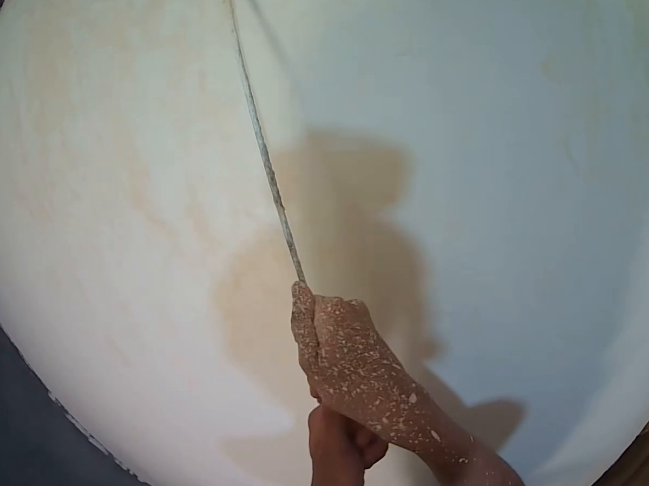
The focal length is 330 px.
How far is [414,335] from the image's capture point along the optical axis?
0.41 m

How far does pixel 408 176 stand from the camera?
33.1 centimetres

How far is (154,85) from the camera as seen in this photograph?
0.30 meters

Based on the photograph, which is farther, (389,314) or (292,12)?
(389,314)

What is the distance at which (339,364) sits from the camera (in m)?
0.22

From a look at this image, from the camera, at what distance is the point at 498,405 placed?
1.595ft

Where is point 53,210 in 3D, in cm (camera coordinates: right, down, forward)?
(-44.7, -4.8, 41.1)

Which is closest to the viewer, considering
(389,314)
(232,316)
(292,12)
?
(292,12)

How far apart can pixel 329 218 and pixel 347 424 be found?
20.6cm

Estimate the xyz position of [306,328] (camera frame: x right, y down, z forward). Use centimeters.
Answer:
(-1.3, 6.3, 23.7)

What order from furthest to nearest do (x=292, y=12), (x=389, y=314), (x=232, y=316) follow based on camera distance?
(x=232, y=316)
(x=389, y=314)
(x=292, y=12)

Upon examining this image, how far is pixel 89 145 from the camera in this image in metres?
0.35

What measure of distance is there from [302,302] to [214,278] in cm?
21.3

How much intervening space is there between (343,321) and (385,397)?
63 millimetres

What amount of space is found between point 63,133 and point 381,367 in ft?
1.60

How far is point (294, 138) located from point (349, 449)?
0.957ft

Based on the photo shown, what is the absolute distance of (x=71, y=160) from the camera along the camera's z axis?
360mm

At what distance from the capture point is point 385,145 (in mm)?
318

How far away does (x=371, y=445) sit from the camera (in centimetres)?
25.8

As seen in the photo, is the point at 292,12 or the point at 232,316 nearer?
the point at 292,12

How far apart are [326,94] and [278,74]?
0.05 m

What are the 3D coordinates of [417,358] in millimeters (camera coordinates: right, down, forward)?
(127, 160, 425)
